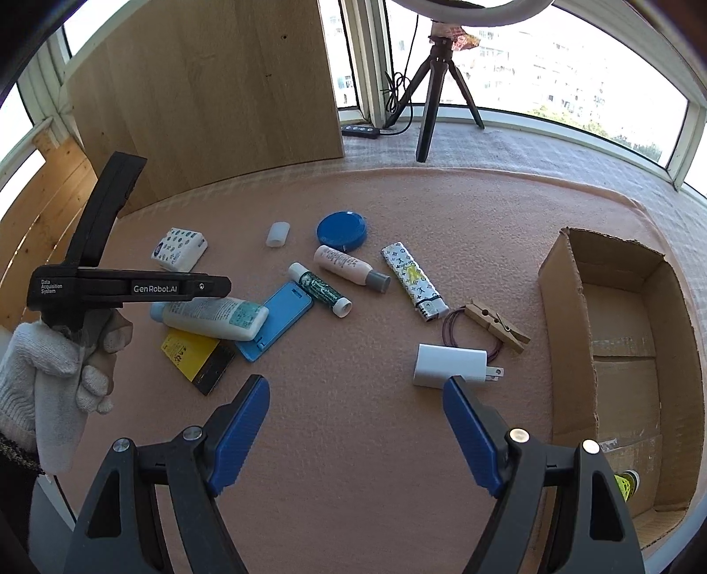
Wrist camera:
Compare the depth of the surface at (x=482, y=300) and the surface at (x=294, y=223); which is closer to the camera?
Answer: the surface at (x=482, y=300)
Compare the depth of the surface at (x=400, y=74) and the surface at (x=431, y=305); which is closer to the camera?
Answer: the surface at (x=431, y=305)
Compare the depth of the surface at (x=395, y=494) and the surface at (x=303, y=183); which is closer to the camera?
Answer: the surface at (x=395, y=494)
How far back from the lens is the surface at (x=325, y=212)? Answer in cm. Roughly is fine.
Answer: 30 centimeters
